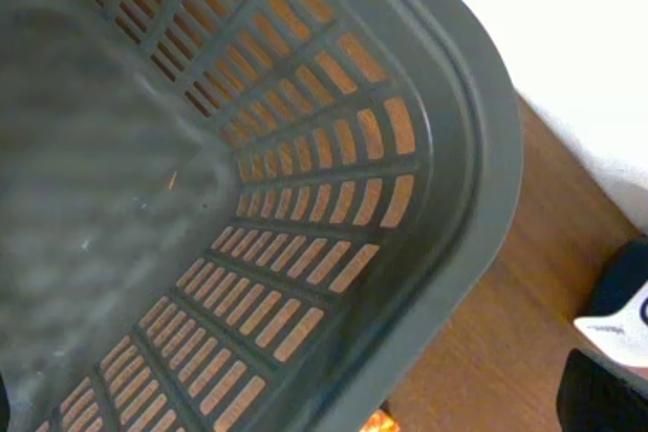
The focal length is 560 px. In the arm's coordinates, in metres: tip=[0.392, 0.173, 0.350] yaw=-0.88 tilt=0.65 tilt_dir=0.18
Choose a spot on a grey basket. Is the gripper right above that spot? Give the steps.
Grey basket: pixel (152, 182)
Where the gripper would land: (123, 273)
Gap right in the picture ≈ 0.019 m
Gap up in the picture ≈ 0.069 m
Picture right, in the arm's axes = (cos(yaw), sin(yaw)) = (cos(-0.88), sin(-0.88)) = (0.637, -0.771)
Picture up, in the arm's axes = (-sin(yaw), cos(yaw)) = (0.771, 0.637)
Move = gap right × picture right + gap up × picture up = 0.019 × (0.637, -0.771) + 0.069 × (0.771, 0.637) = (0.065, 0.029) m
New position = tip + move = (0.392, 0.173) + (0.065, 0.029) = (0.457, 0.202) m
Length of the move = √(0.065² + 0.029²) = 0.071 m
Lined up (within 0.02 m)? 0.071 ≥ 0.02, so no
